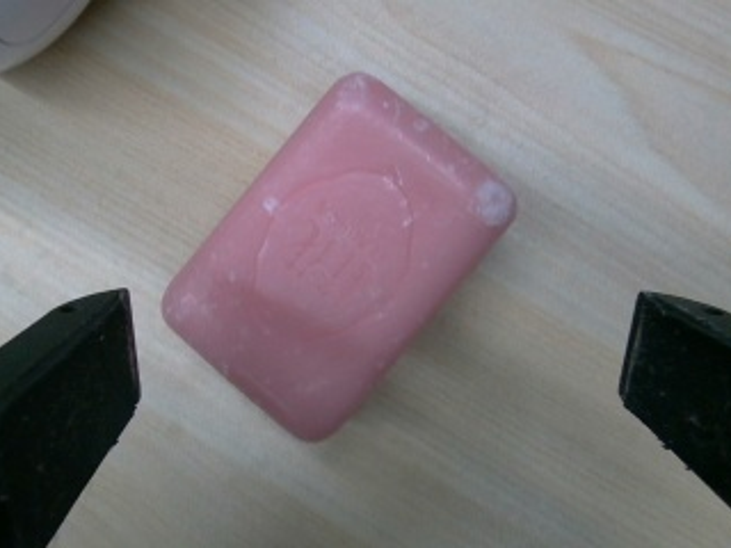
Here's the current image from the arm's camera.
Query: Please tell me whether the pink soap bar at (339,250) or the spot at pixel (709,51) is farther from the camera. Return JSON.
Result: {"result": "spot at pixel (709,51)"}
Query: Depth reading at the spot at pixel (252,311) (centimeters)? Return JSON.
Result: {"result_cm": 11.0}
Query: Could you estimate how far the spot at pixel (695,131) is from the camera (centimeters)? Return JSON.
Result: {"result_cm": 13.9}
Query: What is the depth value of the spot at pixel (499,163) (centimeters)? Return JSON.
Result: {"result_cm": 13.9}
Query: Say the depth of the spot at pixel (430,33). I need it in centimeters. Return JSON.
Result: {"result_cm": 13.9}
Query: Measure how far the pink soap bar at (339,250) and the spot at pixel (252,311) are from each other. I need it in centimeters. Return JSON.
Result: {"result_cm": 2.4}
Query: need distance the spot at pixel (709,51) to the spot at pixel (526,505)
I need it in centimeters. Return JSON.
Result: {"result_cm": 13.2}
